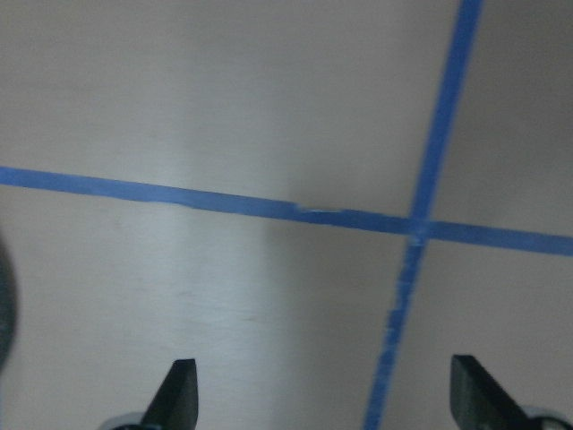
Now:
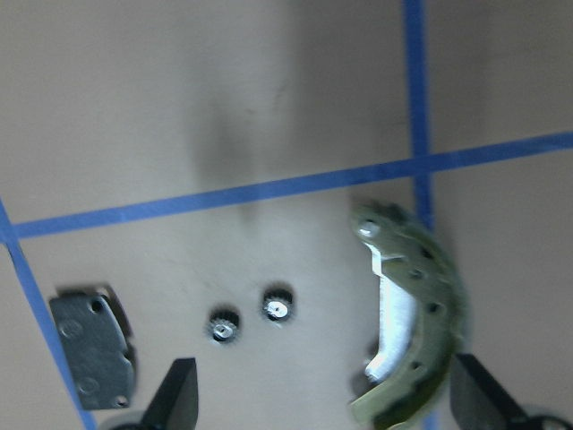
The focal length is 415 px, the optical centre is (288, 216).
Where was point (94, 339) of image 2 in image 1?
out of view
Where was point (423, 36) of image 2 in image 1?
out of view
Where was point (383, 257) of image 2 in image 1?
out of view
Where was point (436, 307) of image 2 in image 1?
out of view
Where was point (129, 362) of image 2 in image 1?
out of view
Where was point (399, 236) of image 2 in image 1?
out of view
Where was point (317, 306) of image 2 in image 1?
out of view
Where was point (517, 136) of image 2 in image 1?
[75, 173]
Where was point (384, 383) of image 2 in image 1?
out of view
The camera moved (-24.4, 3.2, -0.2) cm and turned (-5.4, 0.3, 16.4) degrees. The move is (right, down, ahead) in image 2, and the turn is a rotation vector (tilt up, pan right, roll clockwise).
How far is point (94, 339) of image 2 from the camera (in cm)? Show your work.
Same point in image 1: out of view, so can't triangulate
Estimated depth ≈ 26.2 cm
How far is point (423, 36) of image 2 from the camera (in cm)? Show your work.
Same point in image 1: out of view, so can't triangulate
Estimated depth ≈ 20.5 cm
